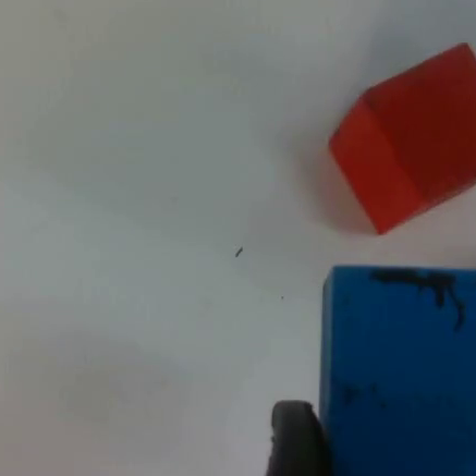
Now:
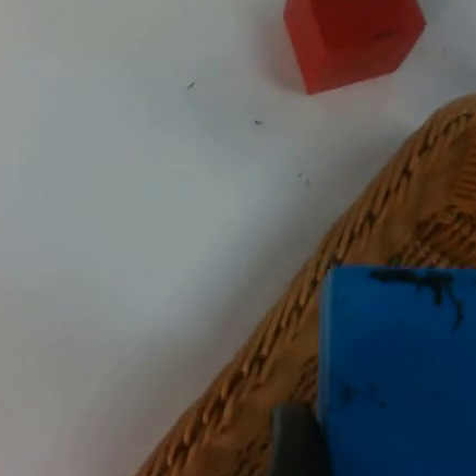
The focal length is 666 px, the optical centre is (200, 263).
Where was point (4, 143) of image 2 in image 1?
[21, 373]
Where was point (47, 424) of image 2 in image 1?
out of view
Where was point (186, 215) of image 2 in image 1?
[269, 415]
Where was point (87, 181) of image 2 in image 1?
[137, 399]
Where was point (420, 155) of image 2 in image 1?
out of view
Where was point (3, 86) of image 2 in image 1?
[4, 300]
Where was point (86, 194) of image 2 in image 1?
[139, 417]
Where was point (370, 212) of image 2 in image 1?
out of view
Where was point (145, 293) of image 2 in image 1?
out of view
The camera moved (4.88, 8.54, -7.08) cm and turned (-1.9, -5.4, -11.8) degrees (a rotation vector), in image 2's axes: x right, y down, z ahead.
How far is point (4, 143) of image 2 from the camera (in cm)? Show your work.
Same point in image 1: (21, 373)
Lens distortion: small
With the camera's turn undone = (21, 373) rotated by (1.9, 5.4, 11.8) degrees = (71, 317)
Disparity in y = 317 − 143 = 174 px
Pixels from centre = 317 − 263 = 54 px
Depth = (focal length × move down − pixels from centre × move ahead) / disparity = (666 × 8.54 − 54 × (-7.08)) / 174 = (5687.64 − (-382.32)) / 174 = 6069.96 / 174 = 34.9 cm
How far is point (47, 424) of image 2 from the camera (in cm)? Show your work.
Same point in image 1: out of view, so can't triangulate
Depth by eye ≈ 32.7 cm
